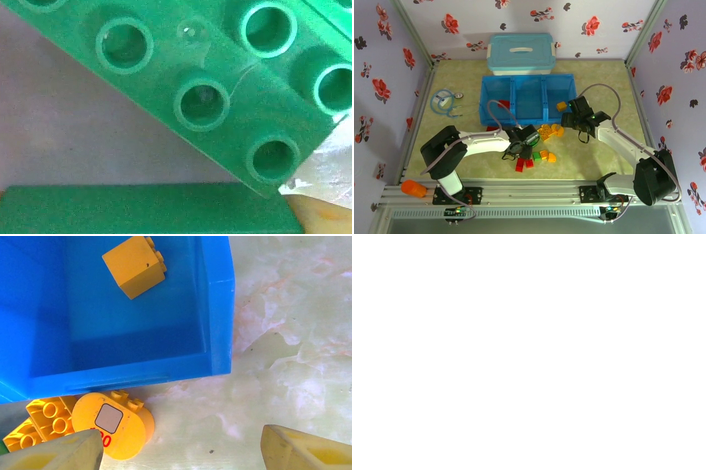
Operator: Looking at this frame, how far are the fingertips from the longer green lego located at (x=187, y=44) in inches?
Robot: 1.8 inches
